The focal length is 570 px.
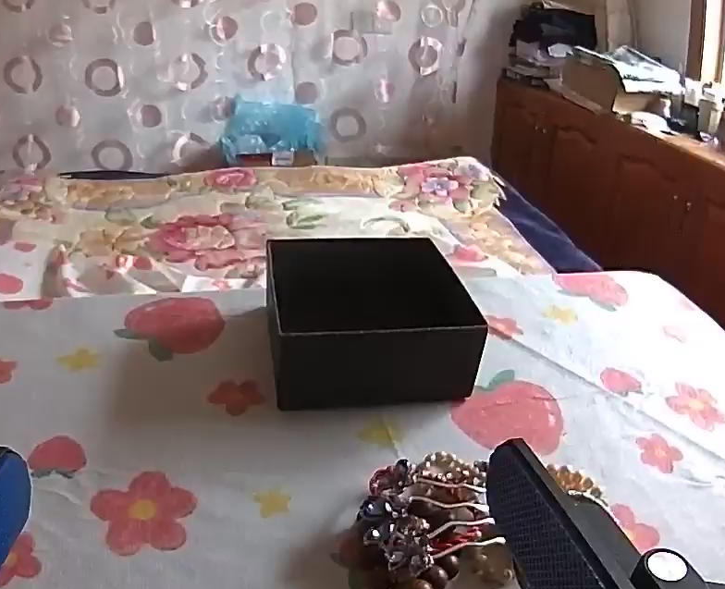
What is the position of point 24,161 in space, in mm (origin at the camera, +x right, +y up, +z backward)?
(-1308, 532, -1903)

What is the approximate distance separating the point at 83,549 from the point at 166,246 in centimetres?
98.7

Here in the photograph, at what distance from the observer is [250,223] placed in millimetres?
1283

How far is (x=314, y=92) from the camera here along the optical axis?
2.156 meters

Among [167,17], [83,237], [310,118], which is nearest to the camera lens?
[83,237]

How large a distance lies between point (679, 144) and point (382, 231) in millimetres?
968

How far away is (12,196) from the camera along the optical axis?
1.217m

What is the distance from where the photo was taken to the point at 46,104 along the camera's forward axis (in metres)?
1.834

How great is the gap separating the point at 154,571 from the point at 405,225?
1.160 meters

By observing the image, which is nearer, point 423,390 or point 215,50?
point 423,390

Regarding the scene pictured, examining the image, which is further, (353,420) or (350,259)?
(350,259)

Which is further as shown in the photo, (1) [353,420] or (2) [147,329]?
(2) [147,329]

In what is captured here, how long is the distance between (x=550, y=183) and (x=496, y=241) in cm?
94.1

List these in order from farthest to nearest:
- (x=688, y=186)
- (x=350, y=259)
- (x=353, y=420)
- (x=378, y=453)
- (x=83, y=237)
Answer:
(x=688, y=186) → (x=83, y=237) → (x=350, y=259) → (x=353, y=420) → (x=378, y=453)

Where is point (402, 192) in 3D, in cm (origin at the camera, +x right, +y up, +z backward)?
(11.1, 26.9, -150.3)

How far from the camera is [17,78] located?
1745mm

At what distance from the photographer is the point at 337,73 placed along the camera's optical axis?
2.136 m

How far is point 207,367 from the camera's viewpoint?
37.0 centimetres

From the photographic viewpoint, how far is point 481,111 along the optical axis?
2.362 meters

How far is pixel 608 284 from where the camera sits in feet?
1.738

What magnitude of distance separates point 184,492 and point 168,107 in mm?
2015

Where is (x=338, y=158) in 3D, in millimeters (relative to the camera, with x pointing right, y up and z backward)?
(-88, 552, -2276)

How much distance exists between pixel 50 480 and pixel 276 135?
1.977m
